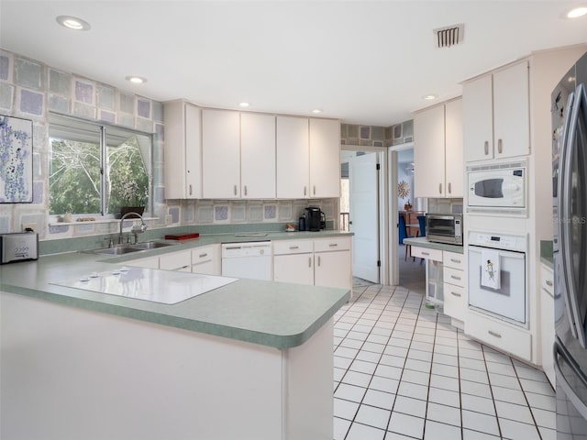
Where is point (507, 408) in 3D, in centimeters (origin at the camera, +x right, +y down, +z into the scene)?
(132, 116, 205)

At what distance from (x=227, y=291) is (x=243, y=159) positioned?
278 cm

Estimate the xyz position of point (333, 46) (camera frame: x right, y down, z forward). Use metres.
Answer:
(0.28, -1.23, 2.37)

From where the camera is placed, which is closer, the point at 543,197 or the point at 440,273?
the point at 543,197

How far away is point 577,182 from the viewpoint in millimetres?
1187

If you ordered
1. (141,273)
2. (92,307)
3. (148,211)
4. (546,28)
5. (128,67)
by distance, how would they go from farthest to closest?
1. (148,211)
2. (128,67)
3. (546,28)
4. (141,273)
5. (92,307)

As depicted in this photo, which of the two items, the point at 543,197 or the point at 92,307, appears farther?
the point at 543,197

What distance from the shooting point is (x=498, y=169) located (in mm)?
2723

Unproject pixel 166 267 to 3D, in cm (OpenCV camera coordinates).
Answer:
(-112, 42, 295)

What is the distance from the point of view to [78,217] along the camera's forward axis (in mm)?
2904

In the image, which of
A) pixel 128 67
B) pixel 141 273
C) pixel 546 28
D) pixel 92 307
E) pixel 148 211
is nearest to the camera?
pixel 92 307

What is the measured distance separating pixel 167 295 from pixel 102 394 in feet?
1.53

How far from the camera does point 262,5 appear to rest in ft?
6.14

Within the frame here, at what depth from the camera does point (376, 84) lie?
10.4 feet

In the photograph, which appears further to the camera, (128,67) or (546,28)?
(128,67)

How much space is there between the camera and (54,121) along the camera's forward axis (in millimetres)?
2734

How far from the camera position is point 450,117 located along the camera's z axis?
3.60 meters

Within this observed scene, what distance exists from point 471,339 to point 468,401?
3.69 ft

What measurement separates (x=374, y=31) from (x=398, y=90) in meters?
1.28

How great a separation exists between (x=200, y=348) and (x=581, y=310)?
1.32 meters

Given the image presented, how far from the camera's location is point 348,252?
14.2ft

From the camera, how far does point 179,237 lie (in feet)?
11.5

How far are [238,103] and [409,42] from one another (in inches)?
77.9
